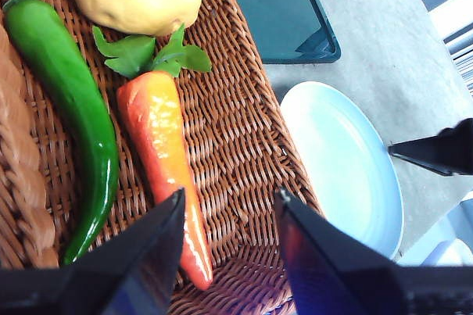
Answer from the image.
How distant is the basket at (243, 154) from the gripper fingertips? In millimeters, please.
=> 150mm
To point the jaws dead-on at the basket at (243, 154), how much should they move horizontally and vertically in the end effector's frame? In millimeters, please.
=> right 10mm, down 47mm
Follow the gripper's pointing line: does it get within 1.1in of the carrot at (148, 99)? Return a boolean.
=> false
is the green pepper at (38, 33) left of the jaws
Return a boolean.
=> true
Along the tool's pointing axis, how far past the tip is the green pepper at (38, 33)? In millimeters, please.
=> 98mm
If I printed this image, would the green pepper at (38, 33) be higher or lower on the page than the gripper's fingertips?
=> higher
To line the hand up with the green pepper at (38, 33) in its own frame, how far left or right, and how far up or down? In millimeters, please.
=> left 111mm, up 51mm
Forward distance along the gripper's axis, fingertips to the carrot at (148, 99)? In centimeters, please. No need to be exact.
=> 10cm
